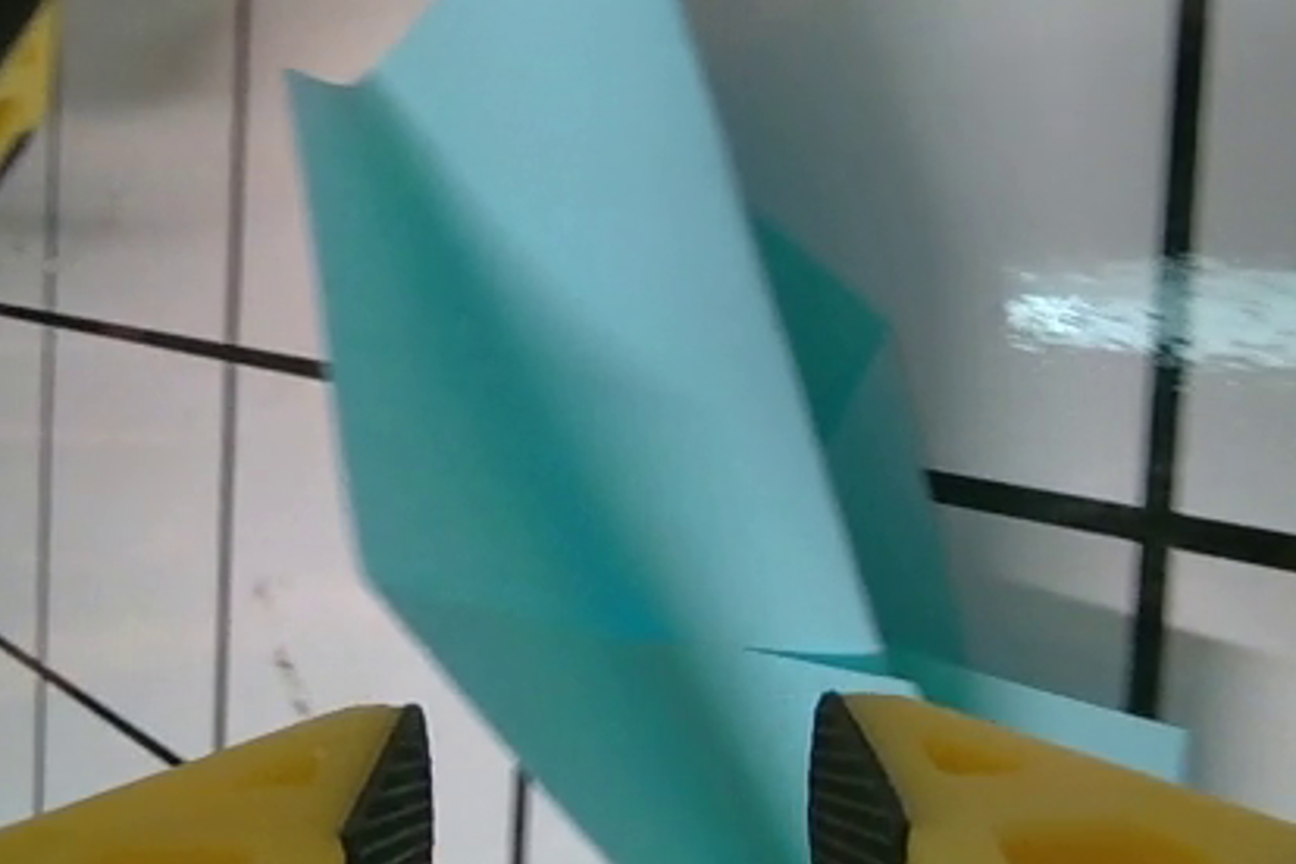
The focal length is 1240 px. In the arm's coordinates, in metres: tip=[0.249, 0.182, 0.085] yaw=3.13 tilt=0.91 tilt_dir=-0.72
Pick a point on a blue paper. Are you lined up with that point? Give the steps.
Blue paper: pixel (633, 458)
Where the gripper would land if it went straight down: (1063, 623)
Offset right in the image ≈ -0.047 m
Offset up in the image ≈ 0.020 m
Image right, in the arm's axes = (cos(yaw), sin(yaw)) = (cos(3.13), sin(3.13)) = (-1.000, 0.012)
Image up, in the arm's axes = (-sin(yaw), cos(yaw)) = (-0.012, -1.000)
Move = offset right × image right + offset up × image up = -0.047 × (-1.000, 0.012) + 0.020 × (-0.012, -1.000) = (0.047, -0.021) m
New position = tip + move = (0.249, 0.182) + (0.047, -0.021) = (0.296, 0.161) m
Length of the move = √(0.047² + (-0.021)²) = 0.051 m
Lined up (within 0.02 m)? 0.051 ≥ 0.02, so no
